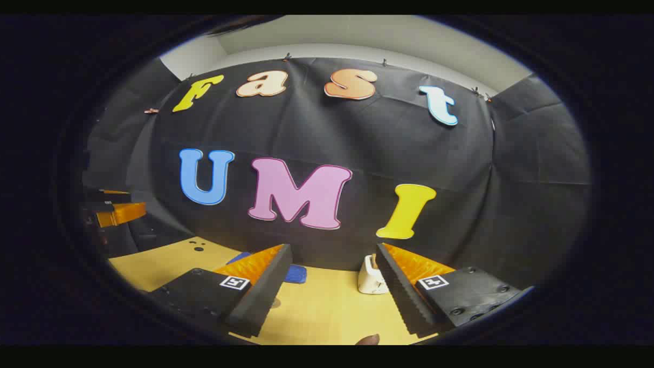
The distance from the camera to the point at (350, 63) is 62.7 cm.
The point at (364, 181) lies at a distance from the point at (350, 63) of about 61.0 cm.
Looking at the point at (269, 174) and the point at (428, 315), the camera sits closer to the point at (428, 315).
The 3D distance between the point at (256, 189) and the point at (353, 66) comes to 75.1 cm.
A straight line from the point at (428, 315) to the point at (306, 242) would be 72.1 cm long.
